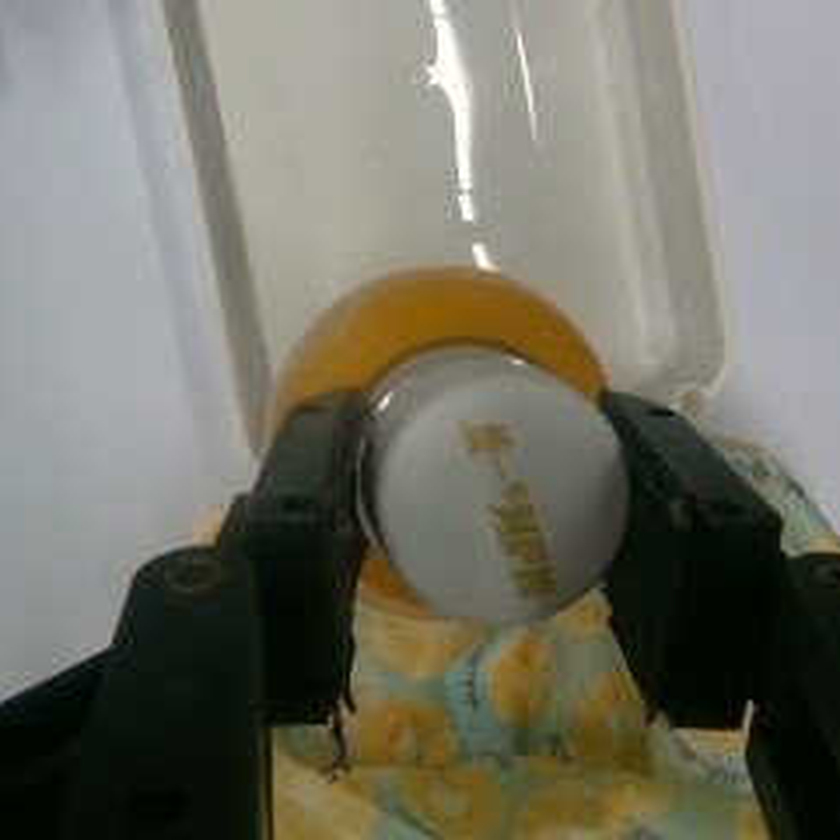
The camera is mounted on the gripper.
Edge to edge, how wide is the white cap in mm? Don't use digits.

thirty-two millimetres

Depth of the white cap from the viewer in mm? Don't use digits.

ninety millimetres

